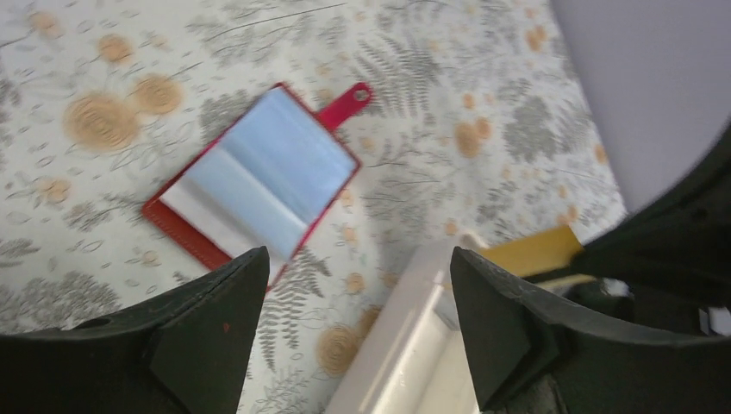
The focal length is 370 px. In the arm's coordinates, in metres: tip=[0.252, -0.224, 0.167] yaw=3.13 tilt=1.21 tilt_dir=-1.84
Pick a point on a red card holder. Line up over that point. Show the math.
Red card holder: pixel (353, 99)
Spot straight below the gripper: (244, 281)
Gap right in the image ≈ 0.072 m
Gap up in the image ≈ 0.160 m
Image right, in the arm's axes = (cos(yaw), sin(yaw)) = (cos(3.13), sin(3.13)) = (-1.000, 0.012)
Image up, in the arm's axes = (-sin(yaw), cos(yaw)) = (-0.012, -1.000)
Move = gap right × image right + gap up × image up = 0.072 × (-1.000, 0.012) + 0.160 × (-0.012, -1.000) = (-0.074, -0.159) m
Goal = tip + move = (0.252, -0.224) + (-0.074, -0.159) = (0.178, -0.383) m
Distance to move = √((-0.074)² + (-0.159)²) = 0.175 m
Lined up before moving (within 0.02 m)? 0.175 ≥ 0.02, so no
